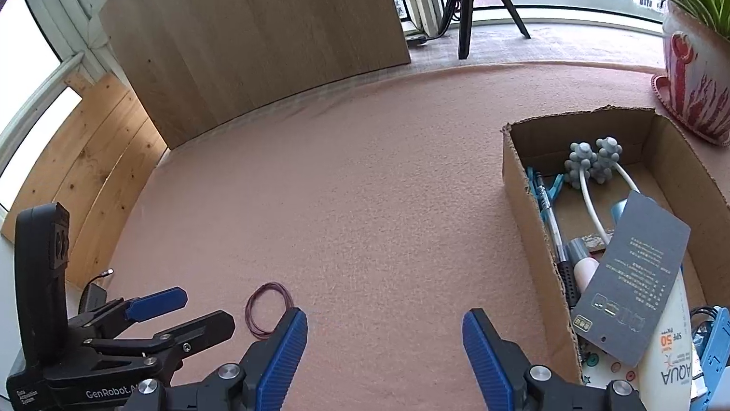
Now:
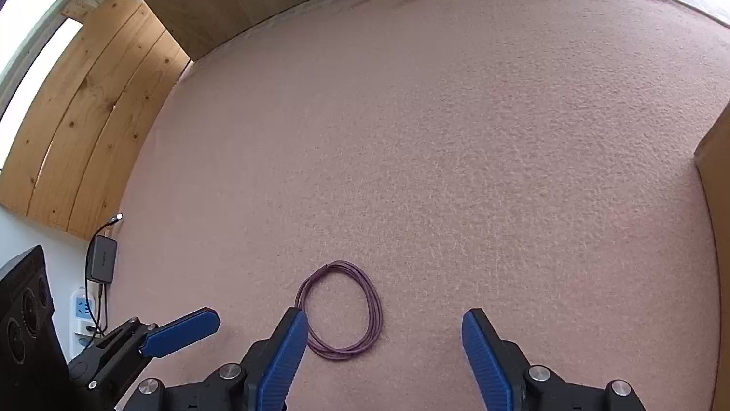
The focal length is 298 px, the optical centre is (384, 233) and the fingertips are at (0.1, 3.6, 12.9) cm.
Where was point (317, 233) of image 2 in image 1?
[258, 270]
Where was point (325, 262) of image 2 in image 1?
[263, 284]
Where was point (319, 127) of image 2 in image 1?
[262, 203]
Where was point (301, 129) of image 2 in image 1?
[250, 205]
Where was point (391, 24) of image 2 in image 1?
[310, 132]
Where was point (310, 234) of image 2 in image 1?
[253, 271]
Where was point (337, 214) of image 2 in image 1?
[272, 256]
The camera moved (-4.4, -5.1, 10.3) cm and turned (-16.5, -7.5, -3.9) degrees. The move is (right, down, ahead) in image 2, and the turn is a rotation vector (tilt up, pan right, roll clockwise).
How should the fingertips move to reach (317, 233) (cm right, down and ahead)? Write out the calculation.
In image 1: (258, 270)
Lens distortion: small
With the camera's turn undone = (258, 270) rotated by (16.5, 7.5, 3.9) degrees = (302, 177)
Parallax in y = 177 - 233 = -56 px
Pixels from centre = 177 - 233 = -56 px
Depth = (focal length * move down - pixels from centre * move ahead) / parallax = (298 * (-5.1) - (-56) * 10.3) / (-56) = (-1519.8 - (-576.8)) / (-56) = -943 / (-56) = 16.8 cm
Right of the camera = (x - centre x) * depth / focal length = (317 - 384) * 16.8 / 298 = -3.8 cm
Down from the camera = (y - centre y) * depth / focal length = (233 - 233) * 16.8 / 298 = 0.0 cm
From the fingertips = (right, down, depth) - fingertips = (-3.8, 0.0, 16.8) - (0.1, 3.6, 12.9) = (-3.9, -3.6, 3.9) cm
Is that point where the fingertips would close? no
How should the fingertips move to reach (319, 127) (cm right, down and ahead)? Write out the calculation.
In image 1: (262, 203)
Lens distortion: too large to triangulate
Depth ≈ 19.6 cm
Right of the camera ≈ -4.5 cm
Down from the camera ≈ -7.4 cm
From the fingertips = (right, down, depth) - fingertips = (-4.5, -7.4, 19.6) - (0.1, 3.6, 12.9) = (-4.6, -11.0, 6.7) cm
Is that point where the fingertips would close? no
